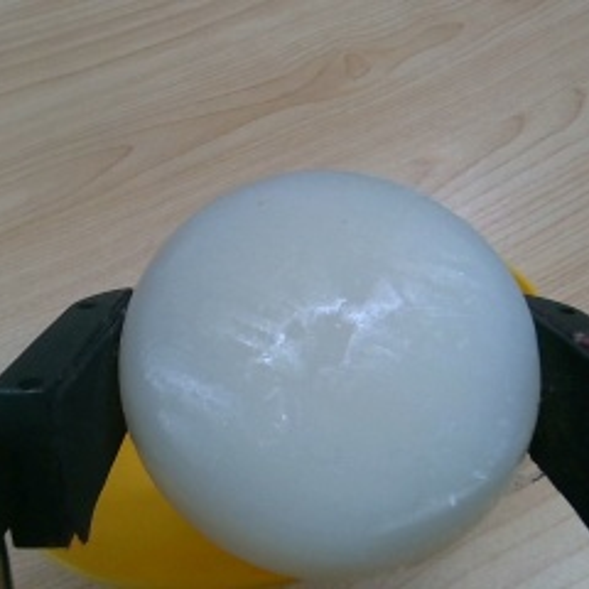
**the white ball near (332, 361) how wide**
Roughly 60 millimeters

